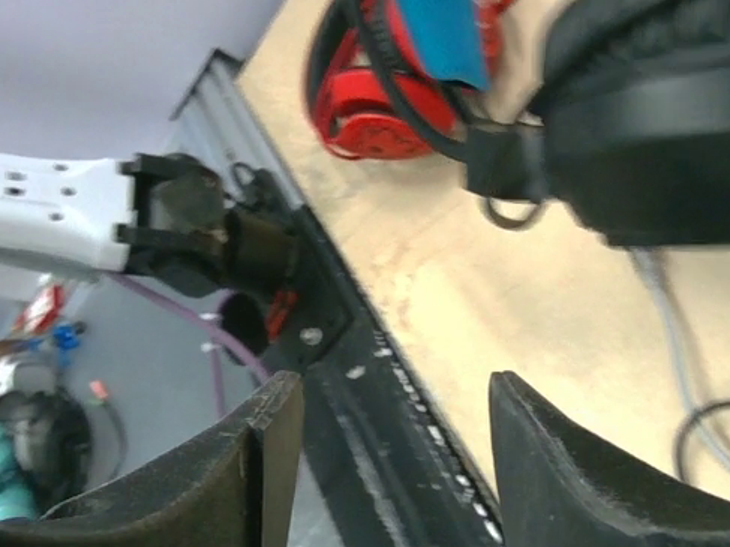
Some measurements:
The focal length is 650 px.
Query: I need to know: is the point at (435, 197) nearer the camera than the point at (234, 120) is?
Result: Yes
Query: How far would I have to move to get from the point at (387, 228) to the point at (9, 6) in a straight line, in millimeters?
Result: 414 millimeters
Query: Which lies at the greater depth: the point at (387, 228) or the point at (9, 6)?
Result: The point at (9, 6)
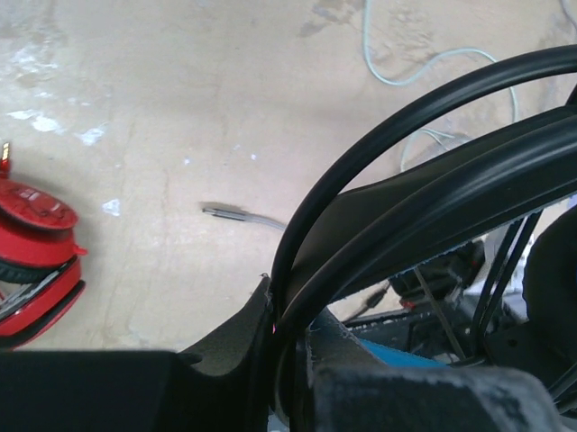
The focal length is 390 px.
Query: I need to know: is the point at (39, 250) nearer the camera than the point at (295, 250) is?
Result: No
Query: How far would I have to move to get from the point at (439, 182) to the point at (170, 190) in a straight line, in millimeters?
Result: 362 millimeters
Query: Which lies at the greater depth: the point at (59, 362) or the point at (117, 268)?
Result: The point at (117, 268)
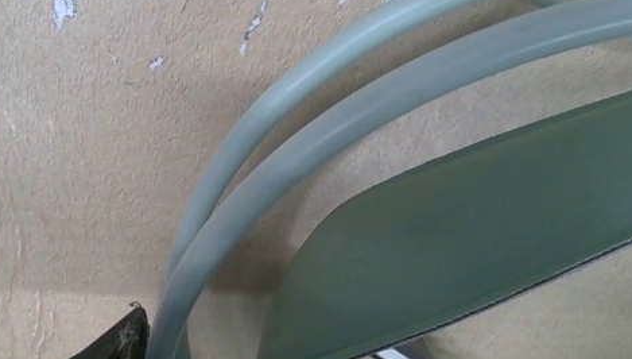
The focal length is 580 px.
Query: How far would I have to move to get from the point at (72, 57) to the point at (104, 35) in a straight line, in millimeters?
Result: 9 millimeters
